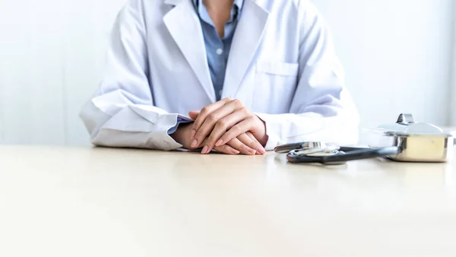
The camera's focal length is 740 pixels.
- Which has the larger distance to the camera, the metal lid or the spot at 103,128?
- The spot at 103,128.
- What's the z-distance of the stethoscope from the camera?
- 1.20 meters.
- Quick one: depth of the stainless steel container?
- 1.24 meters.
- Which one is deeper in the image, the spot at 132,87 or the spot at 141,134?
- The spot at 132,87.
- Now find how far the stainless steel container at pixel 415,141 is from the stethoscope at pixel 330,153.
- 0.15 meters.
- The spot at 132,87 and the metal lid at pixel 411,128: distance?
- 0.82 meters.
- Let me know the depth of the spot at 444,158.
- 1.25 meters.
